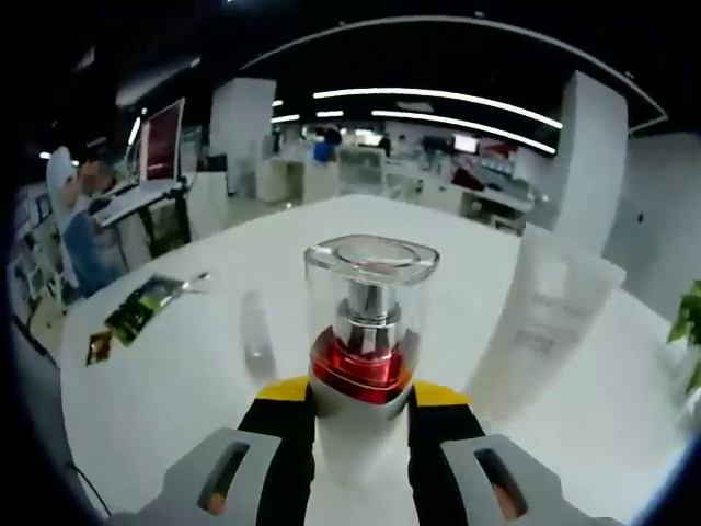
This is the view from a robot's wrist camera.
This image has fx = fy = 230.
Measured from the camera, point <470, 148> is 3.64 metres away.
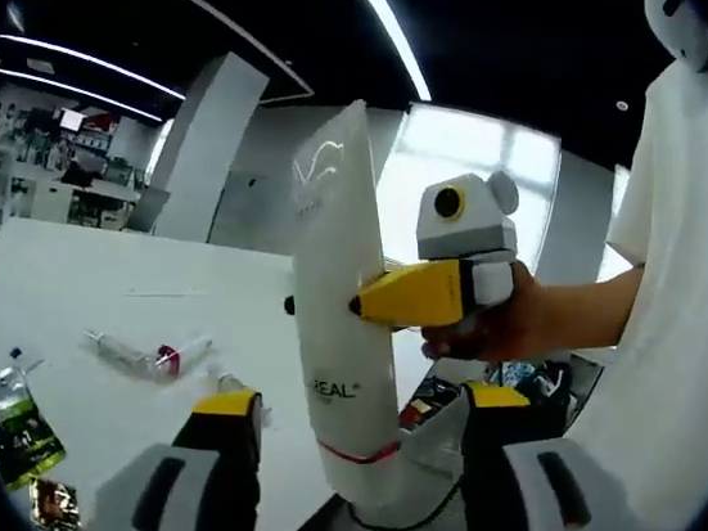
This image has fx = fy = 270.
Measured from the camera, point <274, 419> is 0.33 metres away.
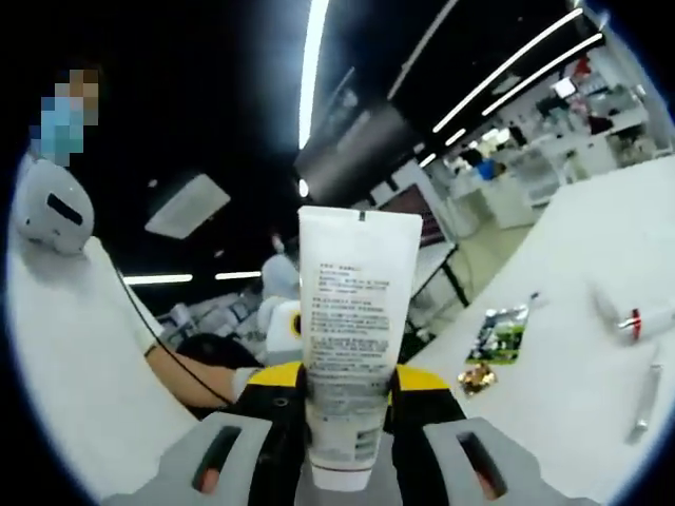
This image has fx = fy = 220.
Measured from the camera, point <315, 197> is 0.98 metres away.
